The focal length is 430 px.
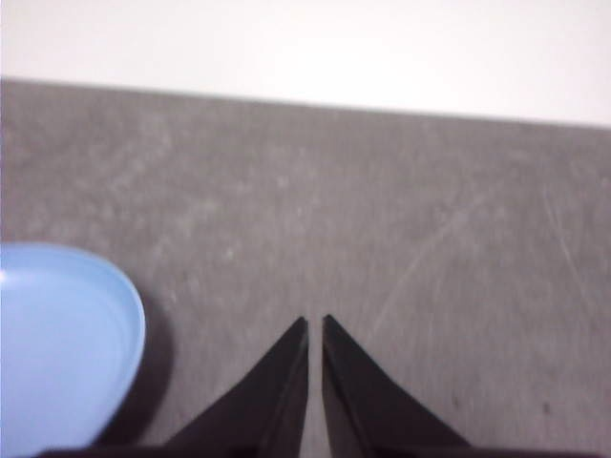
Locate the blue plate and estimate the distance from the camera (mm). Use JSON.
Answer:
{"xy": [57, 344], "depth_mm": 268}

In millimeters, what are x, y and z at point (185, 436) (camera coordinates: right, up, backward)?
(-20, -34, -69)

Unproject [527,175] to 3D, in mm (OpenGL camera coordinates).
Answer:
(265, 65, -536)

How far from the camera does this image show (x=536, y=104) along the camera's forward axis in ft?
2.210

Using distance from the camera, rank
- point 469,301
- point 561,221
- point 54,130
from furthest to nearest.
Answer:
1. point 54,130
2. point 561,221
3. point 469,301

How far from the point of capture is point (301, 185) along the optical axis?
468mm

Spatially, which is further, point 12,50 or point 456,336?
point 12,50

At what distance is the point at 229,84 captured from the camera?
2.310ft

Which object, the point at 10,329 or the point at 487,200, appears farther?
the point at 487,200

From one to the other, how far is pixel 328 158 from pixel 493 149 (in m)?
0.241

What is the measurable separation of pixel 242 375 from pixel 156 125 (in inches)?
17.09

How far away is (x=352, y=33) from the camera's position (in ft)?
2.104

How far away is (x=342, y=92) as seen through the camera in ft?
2.273

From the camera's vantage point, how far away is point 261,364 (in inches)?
3.68

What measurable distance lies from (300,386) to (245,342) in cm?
18.9

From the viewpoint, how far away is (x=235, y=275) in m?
0.334

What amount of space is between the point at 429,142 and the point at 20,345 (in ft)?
1.712

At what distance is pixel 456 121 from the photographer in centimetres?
69.6
